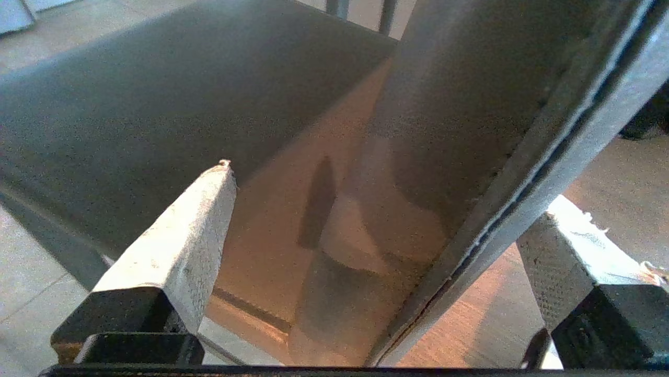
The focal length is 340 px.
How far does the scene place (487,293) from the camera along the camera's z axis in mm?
864

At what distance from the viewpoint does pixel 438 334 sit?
2.541 feet

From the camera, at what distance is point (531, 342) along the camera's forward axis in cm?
78.4

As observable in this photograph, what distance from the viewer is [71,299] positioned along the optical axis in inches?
29.50

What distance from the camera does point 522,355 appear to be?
769 millimetres

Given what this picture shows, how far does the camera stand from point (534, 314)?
2.726 ft

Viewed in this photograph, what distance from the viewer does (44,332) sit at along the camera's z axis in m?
0.70

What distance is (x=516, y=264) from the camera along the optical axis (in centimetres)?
92.2
